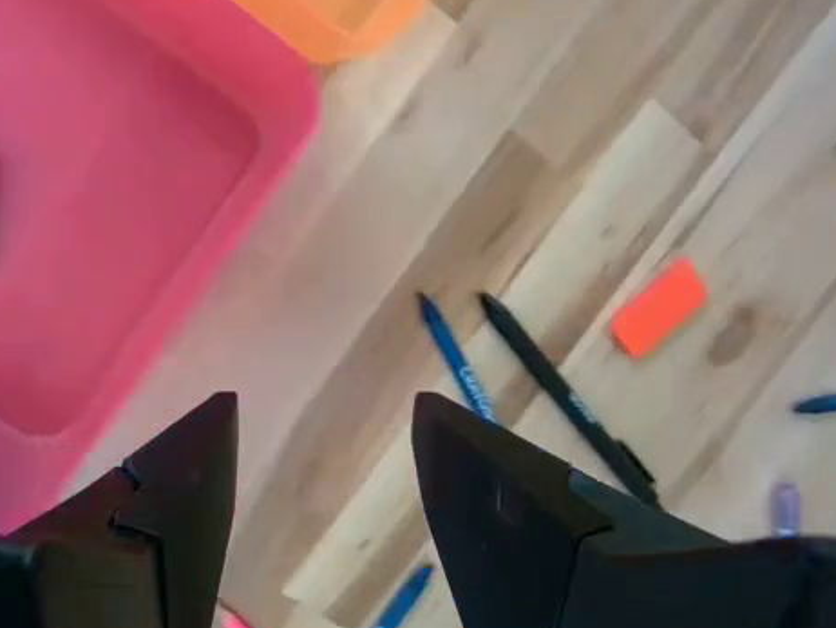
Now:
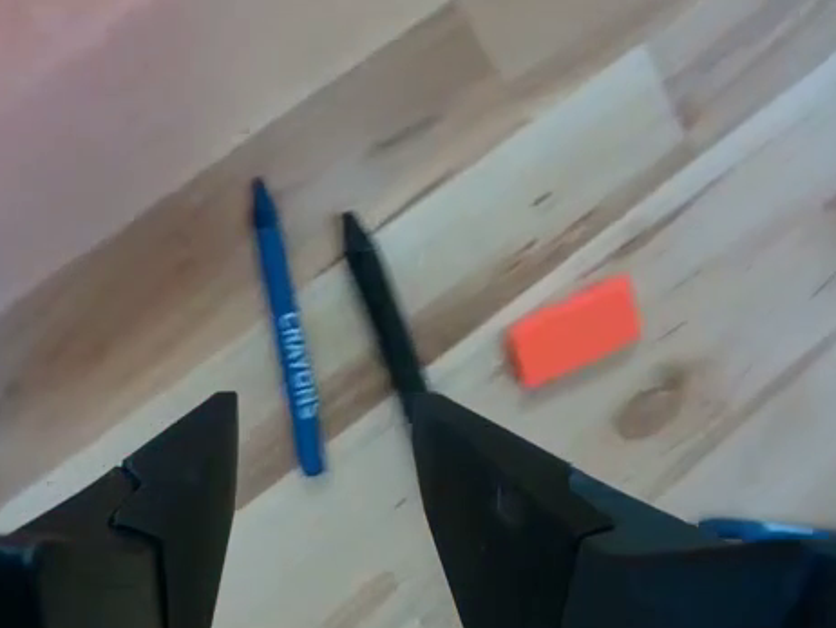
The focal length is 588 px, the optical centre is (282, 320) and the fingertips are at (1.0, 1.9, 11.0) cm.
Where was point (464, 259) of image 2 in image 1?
[563, 291]
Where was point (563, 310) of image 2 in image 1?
[645, 296]
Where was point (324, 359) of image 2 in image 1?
[492, 385]
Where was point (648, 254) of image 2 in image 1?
[698, 236]
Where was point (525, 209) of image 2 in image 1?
[596, 242]
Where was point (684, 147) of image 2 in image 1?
[705, 152]
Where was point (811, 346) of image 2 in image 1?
out of view
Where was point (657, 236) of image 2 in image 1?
[701, 221]
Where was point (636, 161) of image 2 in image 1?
[669, 178]
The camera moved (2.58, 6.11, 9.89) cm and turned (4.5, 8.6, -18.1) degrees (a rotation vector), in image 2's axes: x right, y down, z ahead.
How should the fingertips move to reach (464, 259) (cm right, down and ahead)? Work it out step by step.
In image 1: (563, 291)
Lens distortion: small
Without the rotation = (563, 291) rotated by (-4.5, -8.6, 18.1) degrees = (452, 408)
Parallax in y = 408 − 259 = 149 px
Pixels from centre = 408 − 320 = 88 px
Depth = (focal length × move down − pixels from centre × move ahead) / parallax = (588 × 6.11 − 88 × 9.89) / 149 = (3592.68 − 870.32) / 149 = 2722.36 / 149 = 18.3 cm
Right of the camera = (x − centre x) × depth / focal length = (464 − 282) × 18.3 / 588 = 5.7 cm
Down from the camera = (y − centre y) × depth / focal length = (259 − 320) × 18.3 / 588 = -1.9 cm
Offset = (right, down, depth) − fingertips = (5.7, -1.9, 18.3) − (1.0, 1.9, 11.0) = (4.7, -3.8, 7.3) cm
Is that point where the fingertips would close? no
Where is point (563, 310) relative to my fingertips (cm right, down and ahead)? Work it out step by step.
In image 1: (645, 296)
Lens distortion: small
Without the rotation = (645, 296) rotated by (-4.5, -8.6, 18.1) degrees = (519, 435)
Parallax in y = 435 − 310 = 125 px
Pixels from centre = 435 − 320 = 115 px
Depth = (focal length × move down − pixels from centre × move ahead) / parallax = (588 × 6.11 − 115 × 9.89) / 125 = (3592.68 − 1137.35) / 125 = 2455.33 / 125 = 19.6 cm
Right of the camera = (x − centre x) × depth / focal length = (563 − 282) × 19.6 / 588 = 9.4 cm
Down from the camera = (y − centre y) × depth / focal length = (310 − 320) × 19.6 / 588 = -0.3 cm
Offset = (right, down, depth) − fingertips = (9.4, -0.3, 19.6) − (1.0, 1.9, 11.0) = (8.4, -2.2, 8.6) cm
Is that point where the fingertips would close? no
